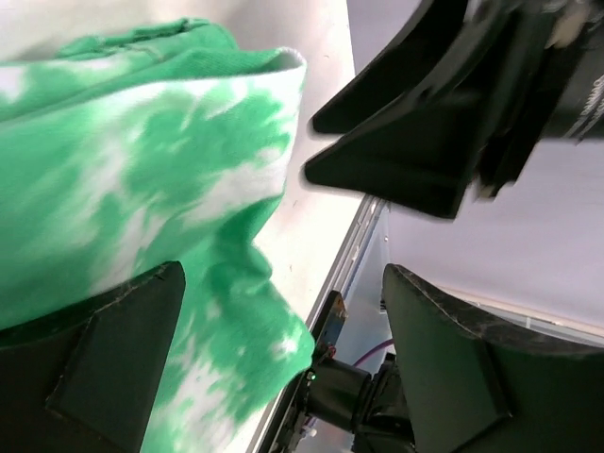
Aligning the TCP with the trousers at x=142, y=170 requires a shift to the left.
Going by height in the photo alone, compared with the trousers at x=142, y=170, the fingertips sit lower.
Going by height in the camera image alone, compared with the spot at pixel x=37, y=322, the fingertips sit higher.
